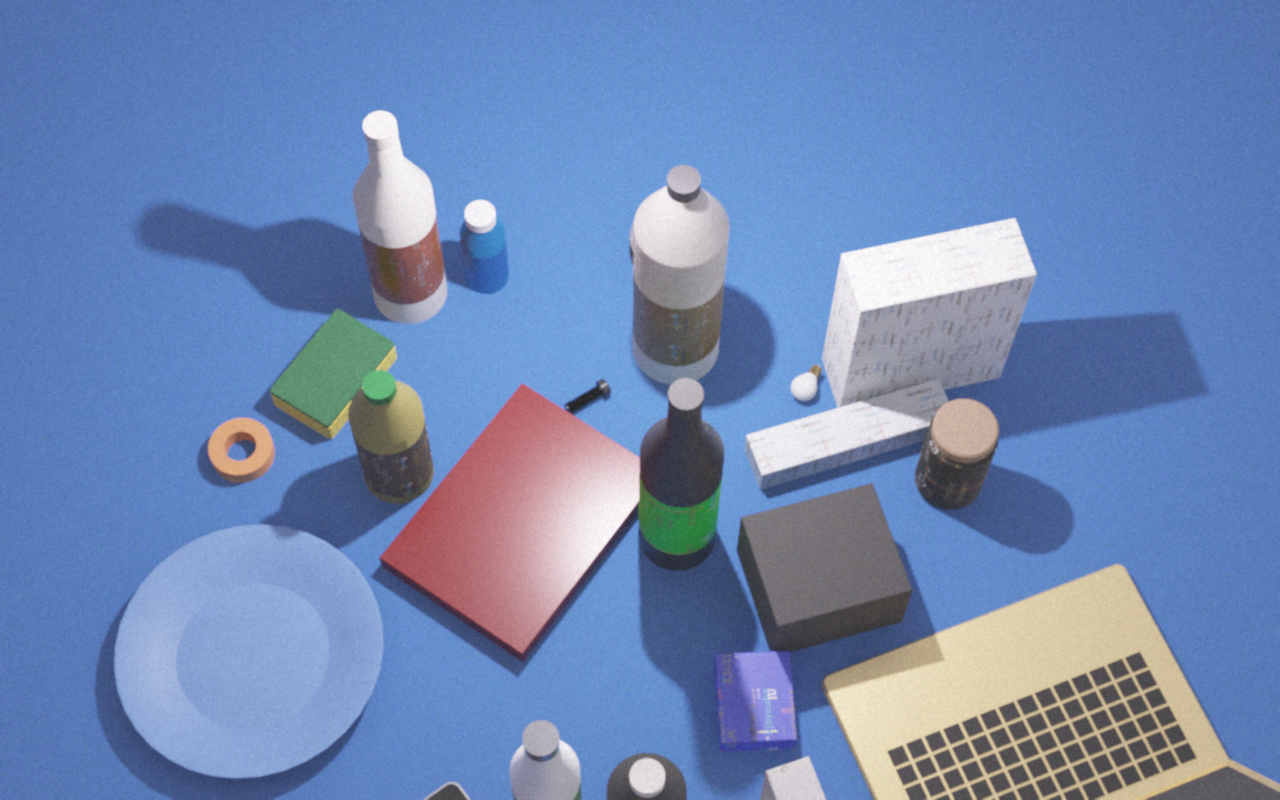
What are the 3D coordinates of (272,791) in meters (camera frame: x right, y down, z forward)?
(-0.337, 0.359, 1.857)

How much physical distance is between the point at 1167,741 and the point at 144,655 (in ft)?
3.136

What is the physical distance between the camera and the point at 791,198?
7.065 ft

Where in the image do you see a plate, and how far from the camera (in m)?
[248, 651], 1.914 m

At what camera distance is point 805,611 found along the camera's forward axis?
6.080ft

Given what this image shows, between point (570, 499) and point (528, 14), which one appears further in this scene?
point (528, 14)

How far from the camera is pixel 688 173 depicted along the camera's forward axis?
179.7 centimetres

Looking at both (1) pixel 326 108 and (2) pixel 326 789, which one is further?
(1) pixel 326 108

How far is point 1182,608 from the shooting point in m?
1.946

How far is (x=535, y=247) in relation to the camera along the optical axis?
2123 mm

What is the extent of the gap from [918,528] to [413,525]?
1.612 feet

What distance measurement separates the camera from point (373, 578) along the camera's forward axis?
76.90 inches

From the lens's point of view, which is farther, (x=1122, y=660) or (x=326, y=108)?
(x=326, y=108)

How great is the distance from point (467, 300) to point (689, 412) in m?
0.459

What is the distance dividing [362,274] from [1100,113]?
81.6cm

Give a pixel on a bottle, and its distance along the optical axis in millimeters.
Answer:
[680,482], 1787 millimeters

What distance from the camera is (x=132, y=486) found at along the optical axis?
1.995 m

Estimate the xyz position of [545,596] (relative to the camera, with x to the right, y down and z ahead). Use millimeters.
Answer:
(-90, 186, 1920)

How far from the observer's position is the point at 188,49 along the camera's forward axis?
223.5cm
